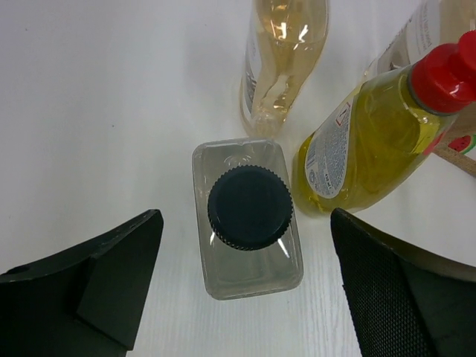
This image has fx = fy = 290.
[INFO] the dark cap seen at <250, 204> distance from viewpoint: 11.6 cm.
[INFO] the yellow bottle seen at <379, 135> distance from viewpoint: 16.3 cm.
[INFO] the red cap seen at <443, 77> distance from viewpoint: 12.5 cm.
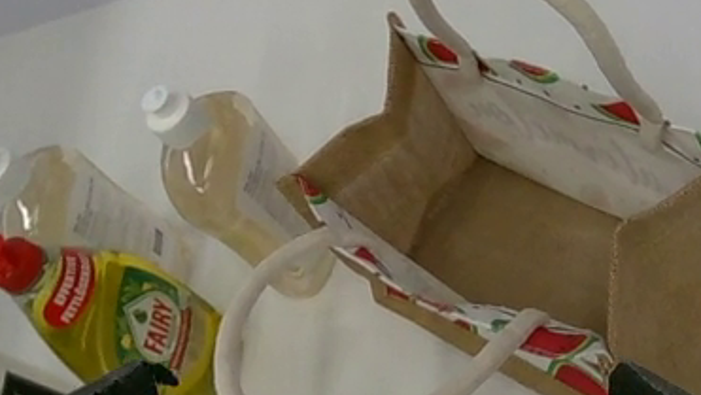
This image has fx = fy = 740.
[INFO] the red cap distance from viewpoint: 39.5 cm.
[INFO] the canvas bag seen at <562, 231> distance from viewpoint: 48.9 cm.
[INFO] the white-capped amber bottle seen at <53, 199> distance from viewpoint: 49.1 cm.
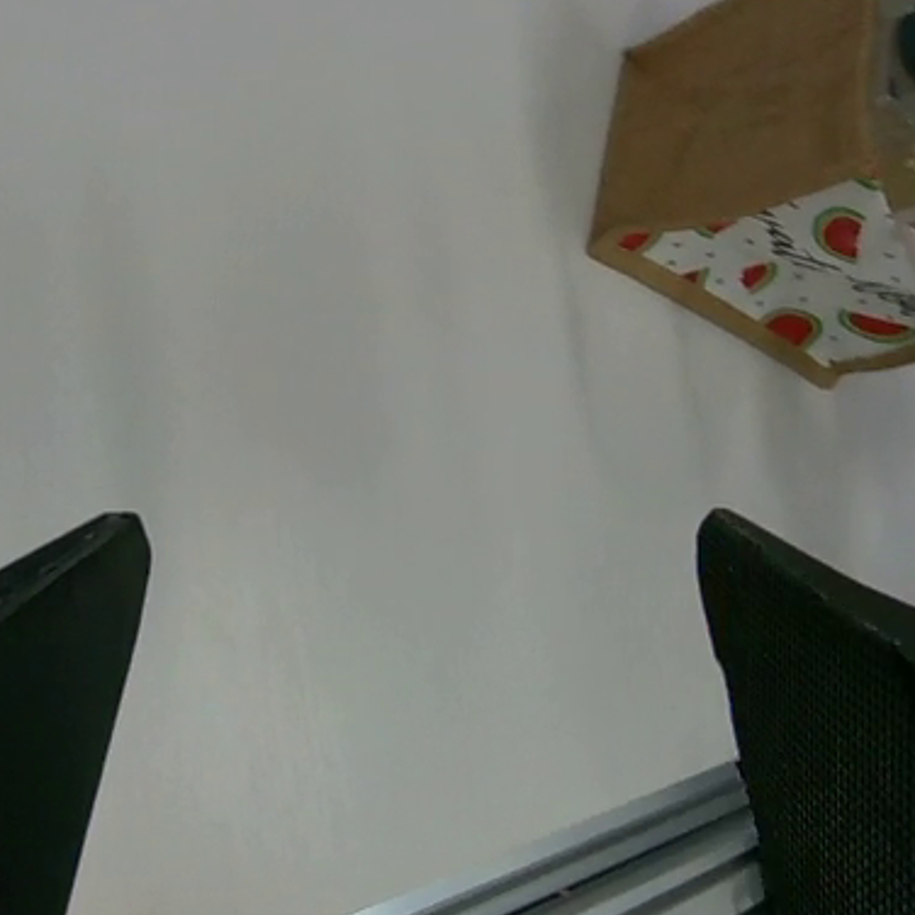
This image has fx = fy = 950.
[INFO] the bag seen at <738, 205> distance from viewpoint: 44.9 cm.
